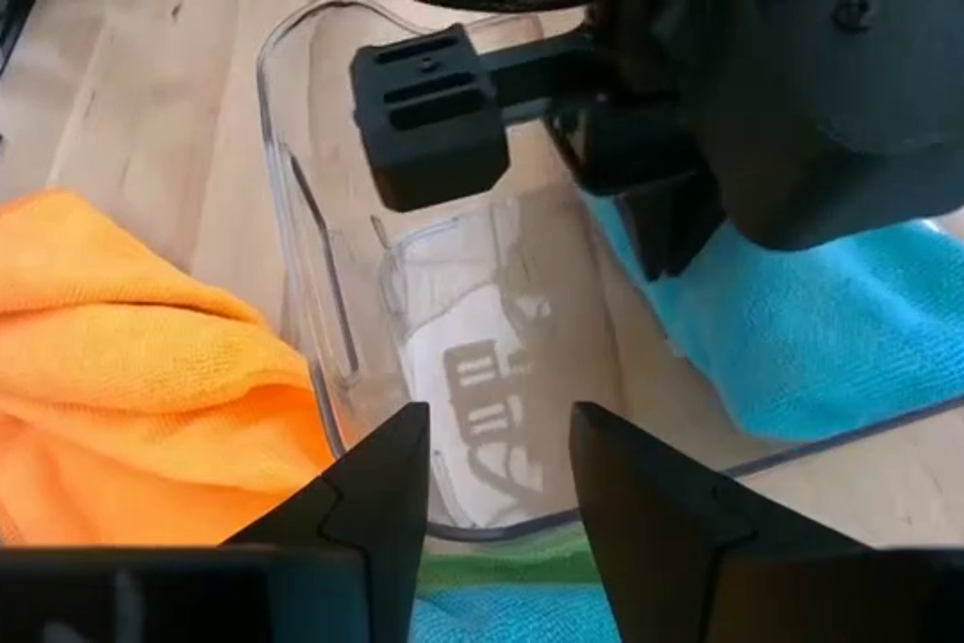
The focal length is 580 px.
Relative to my fingertips, how far to the side is the blue towel located at (845, 333)? Tell me briefly.
Something like 105 mm to the right.

State the distance between the gripper fingertips and the orange cloth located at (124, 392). Answer in a sentence.
It measures 161 mm.

Please estimate how far the blue towel located at (845, 333) lies ahead of the gripper tips along its pointing axis. Tell me briefly.
Roughly 62 mm.

